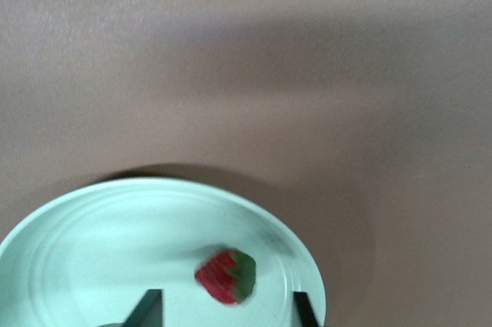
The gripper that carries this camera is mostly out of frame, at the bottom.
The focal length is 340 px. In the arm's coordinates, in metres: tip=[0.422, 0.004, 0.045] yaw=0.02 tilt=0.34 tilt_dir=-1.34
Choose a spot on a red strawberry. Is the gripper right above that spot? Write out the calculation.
Red strawberry: pixel (226, 275)
Going straight down, the gripper lands at: (225, 282)
Error right in the image: about 0.001 m
Error up in the image: about 0.003 m
Image right, in the arm's axes = (cos(yaw), sin(yaw)) = (cos(0.02), sin(0.02)) = (1.000, 0.020)
Image up, in the arm's axes = (-sin(yaw), cos(yaw)) = (-0.020, 1.000)
Move = error right * image right + error up * image up = 0.001 * (1.000, 0.020) + 0.003 * (-0.020, 1.000) = (0.001, 0.003) m
New position = tip + move = (0.422, 0.004) + (0.001, 0.003) = (0.423, 0.007) m
Distance to move = sqrt(0.001^2 + 0.003^2) = 0.003 m
Lined up (within 0.02 m)? 0.003 < 0.02, so yes
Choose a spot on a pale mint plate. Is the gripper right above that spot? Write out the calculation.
Pale mint plate: pixel (70, 271)
Going straight down, the gripper lands at: (225, 282)
Error right in the image: about -0.095 m
Error up in the image: about -0.003 m
Image right, in the arm's axes = (cos(yaw), sin(yaw)) = (cos(0.02), sin(0.02)) = (1.000, 0.020)
Image up, in the arm's axes = (-sin(yaw), cos(yaw)) = (-0.020, 1.000)
Move = error right * image right + error up * image up = -0.095 * (1.000, 0.020) + (-0.003) * (-0.020, 1.000) = (-0.095, -0.005) m
New position = tip + move = (0.422, 0.004) + (-0.095, -0.005) = (0.327, -0.001) m
Distance to move = sqrt((-0.095)^2 + (-0.005)^2) = 0.095 m
Lined up (within 0.02 m)? 0.095 >= 0.02, so no
